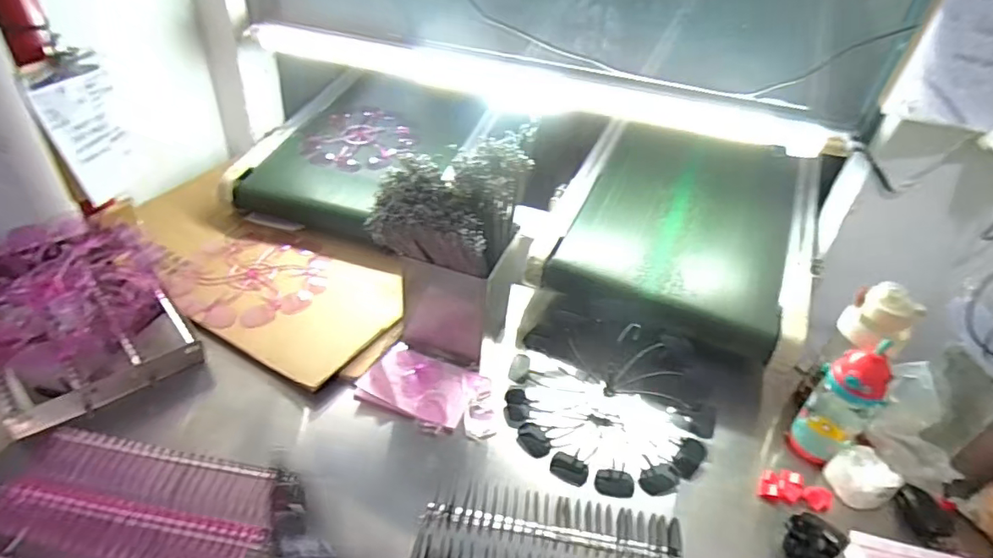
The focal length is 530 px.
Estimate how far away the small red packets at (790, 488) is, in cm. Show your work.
Edges: (758, 480), (834, 498)
Real span ≈ 11.5 cm
Span in pixels = √((834 − 758)² + (498 − 480)²) = 78 px
Depth = focal length × real span ÷ span in pixels = 530 × 11.5 ÷ 78 = 78.1 cm
